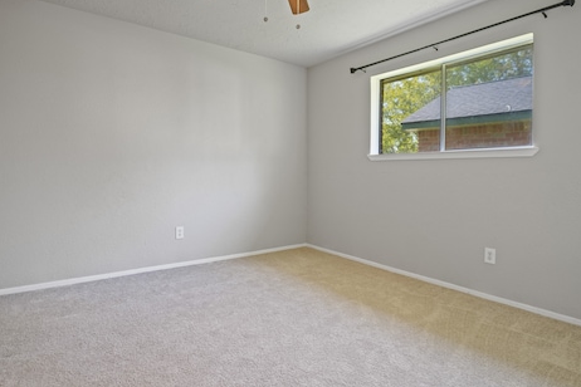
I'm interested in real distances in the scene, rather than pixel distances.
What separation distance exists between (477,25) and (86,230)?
3738mm

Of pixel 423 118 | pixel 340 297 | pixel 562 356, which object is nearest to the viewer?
pixel 562 356

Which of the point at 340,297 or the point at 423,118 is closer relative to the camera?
the point at 340,297

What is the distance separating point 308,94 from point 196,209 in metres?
2.11

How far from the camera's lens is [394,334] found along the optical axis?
2.14m

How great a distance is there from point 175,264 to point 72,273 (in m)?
0.91

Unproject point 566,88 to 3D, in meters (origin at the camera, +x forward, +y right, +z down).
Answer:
(2.32, 1.85, -0.71)

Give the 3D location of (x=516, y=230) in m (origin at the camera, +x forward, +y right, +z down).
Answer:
(2.61, 1.68, 0.27)

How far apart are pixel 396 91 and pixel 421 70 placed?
0.33m

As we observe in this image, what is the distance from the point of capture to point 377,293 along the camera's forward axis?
2854 millimetres

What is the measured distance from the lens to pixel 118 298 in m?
2.61

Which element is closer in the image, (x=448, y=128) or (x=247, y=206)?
(x=448, y=128)

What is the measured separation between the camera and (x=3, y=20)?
2477 millimetres

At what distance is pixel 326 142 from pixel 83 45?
273cm

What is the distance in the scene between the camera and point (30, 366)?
1694 mm

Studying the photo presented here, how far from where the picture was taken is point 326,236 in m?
4.28

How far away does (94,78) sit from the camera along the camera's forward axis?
2891 mm

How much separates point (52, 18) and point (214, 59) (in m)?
1.48

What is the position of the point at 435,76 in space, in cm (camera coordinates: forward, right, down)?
(319, 136, -111)

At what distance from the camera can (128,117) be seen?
3092 mm

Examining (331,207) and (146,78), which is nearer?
(146,78)

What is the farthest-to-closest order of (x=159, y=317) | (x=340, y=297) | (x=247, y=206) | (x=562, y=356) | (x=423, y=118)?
(x=247, y=206) → (x=423, y=118) → (x=340, y=297) → (x=159, y=317) → (x=562, y=356)

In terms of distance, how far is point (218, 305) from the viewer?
2.52 meters
